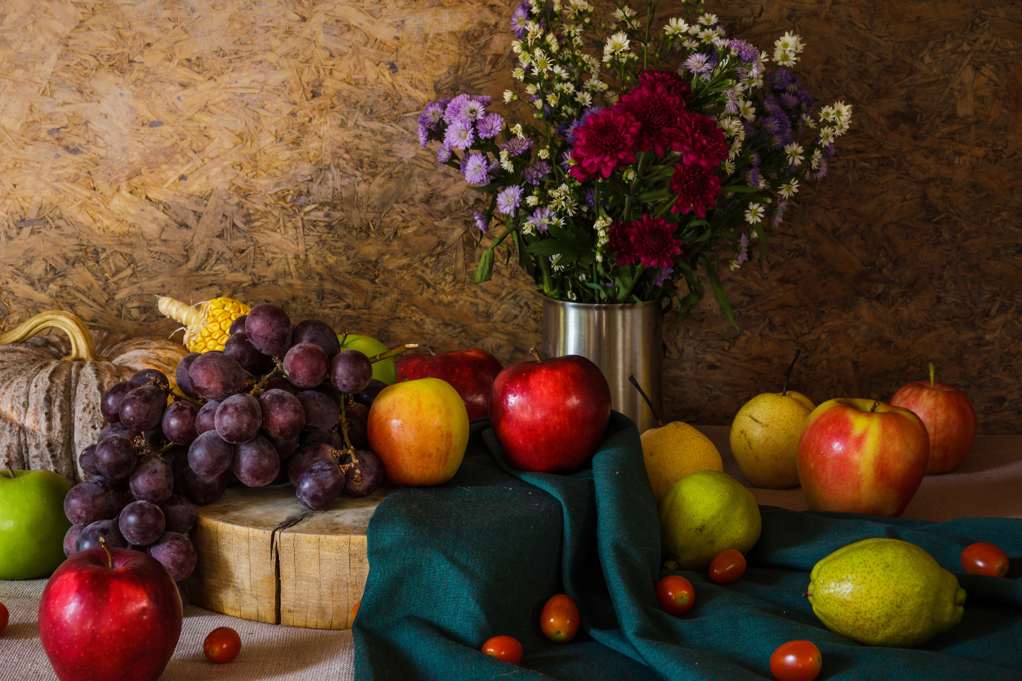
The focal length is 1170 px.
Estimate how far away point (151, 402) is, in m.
0.689
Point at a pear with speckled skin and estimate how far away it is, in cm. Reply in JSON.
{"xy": [884, 593], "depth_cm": 62.2}
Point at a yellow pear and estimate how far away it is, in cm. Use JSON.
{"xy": [771, 436], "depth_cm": 86.8}
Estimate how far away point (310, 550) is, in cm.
66.4
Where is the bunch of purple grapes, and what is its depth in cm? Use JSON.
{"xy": [277, 412], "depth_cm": 68.2}
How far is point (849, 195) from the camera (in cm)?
101.2
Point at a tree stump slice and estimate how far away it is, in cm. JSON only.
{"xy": [282, 556], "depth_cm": 66.7}
